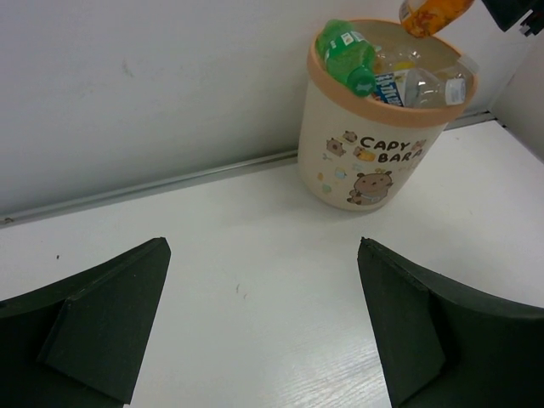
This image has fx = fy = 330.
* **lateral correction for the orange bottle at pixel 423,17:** Right
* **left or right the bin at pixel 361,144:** Right
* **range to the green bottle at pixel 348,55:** 41 cm
